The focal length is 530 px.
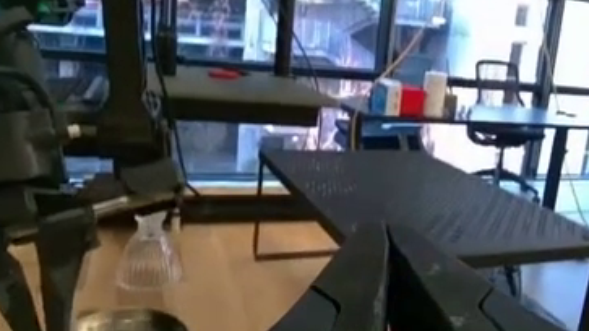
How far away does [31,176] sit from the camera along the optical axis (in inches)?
11.91

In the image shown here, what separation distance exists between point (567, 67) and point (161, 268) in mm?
4235

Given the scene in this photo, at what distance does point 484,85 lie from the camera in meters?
3.879

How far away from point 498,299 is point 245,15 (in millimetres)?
3431

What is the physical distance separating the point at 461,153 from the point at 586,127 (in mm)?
772

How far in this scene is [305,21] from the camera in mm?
3573

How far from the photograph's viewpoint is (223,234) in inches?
28.50

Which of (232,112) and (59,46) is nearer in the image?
(232,112)

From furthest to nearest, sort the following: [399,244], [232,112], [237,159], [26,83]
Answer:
1. [237,159]
2. [232,112]
3. [26,83]
4. [399,244]

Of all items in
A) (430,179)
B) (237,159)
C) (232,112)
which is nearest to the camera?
(430,179)

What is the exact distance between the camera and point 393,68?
371.4 centimetres

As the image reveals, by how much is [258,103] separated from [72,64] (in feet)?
8.467

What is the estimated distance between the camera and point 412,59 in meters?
3.757

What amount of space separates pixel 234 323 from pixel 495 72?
12.572 feet

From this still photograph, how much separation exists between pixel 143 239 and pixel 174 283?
5.8 cm

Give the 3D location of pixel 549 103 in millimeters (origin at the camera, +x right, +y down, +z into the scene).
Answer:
(2043, -500, 4021)

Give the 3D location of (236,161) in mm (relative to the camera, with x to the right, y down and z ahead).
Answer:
(-346, -27, 3254)

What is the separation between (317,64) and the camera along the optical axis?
364.0 cm

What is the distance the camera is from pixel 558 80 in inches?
158.05

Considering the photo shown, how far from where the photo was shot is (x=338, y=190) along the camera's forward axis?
48.1 cm

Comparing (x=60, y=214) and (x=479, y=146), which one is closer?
(x=60, y=214)

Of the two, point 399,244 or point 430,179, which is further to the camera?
point 430,179

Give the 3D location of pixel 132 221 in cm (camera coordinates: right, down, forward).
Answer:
(-22.0, 7.6, 74.6)
